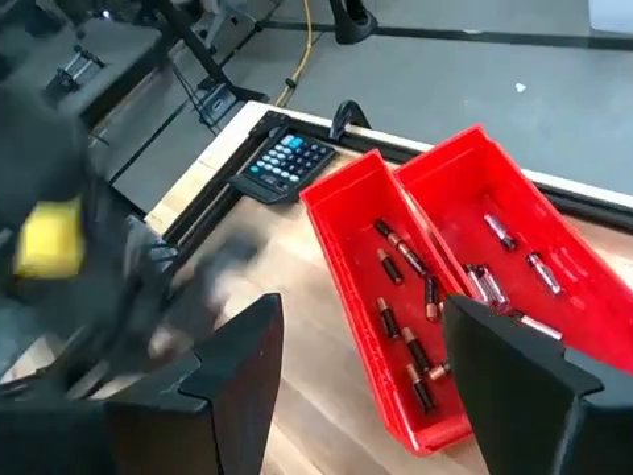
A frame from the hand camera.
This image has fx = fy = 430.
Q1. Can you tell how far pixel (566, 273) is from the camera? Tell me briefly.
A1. Roughly 388 millimetres from the viewpoint.

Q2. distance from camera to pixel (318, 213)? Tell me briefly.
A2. Close to 521 millimetres.

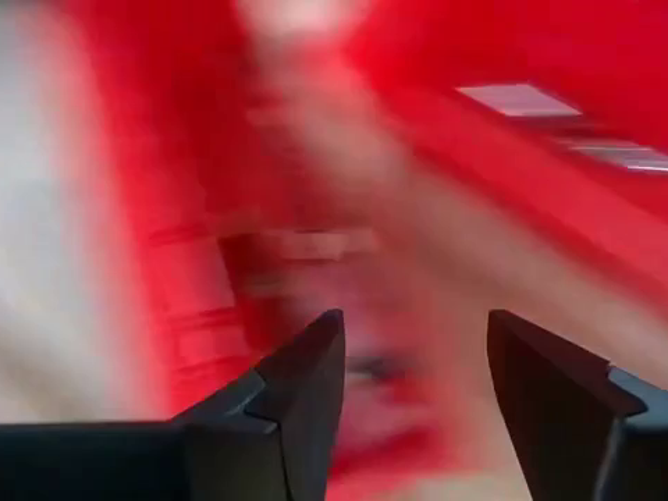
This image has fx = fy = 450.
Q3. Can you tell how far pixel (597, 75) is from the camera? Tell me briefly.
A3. Roughly 233 millimetres from the viewpoint.

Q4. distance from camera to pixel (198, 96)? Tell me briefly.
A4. Close to 303 millimetres.

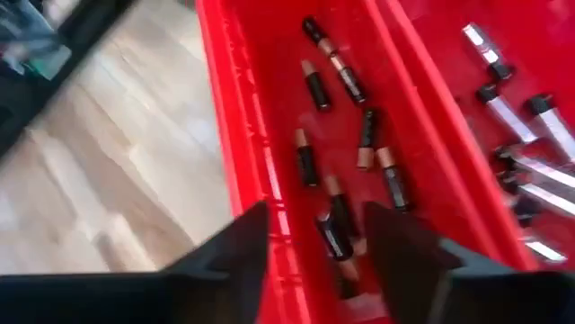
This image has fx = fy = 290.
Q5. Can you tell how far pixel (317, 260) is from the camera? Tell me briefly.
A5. Roughly 218 millimetres from the viewpoint.

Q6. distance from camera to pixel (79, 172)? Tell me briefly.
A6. Close to 344 millimetres.

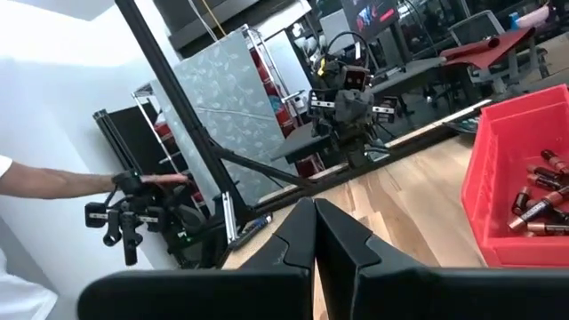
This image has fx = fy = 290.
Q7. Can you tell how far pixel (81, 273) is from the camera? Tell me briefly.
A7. Roughly 2693 millimetres from the viewpoint.

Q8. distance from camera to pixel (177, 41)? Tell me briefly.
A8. Close to 3513 millimetres.

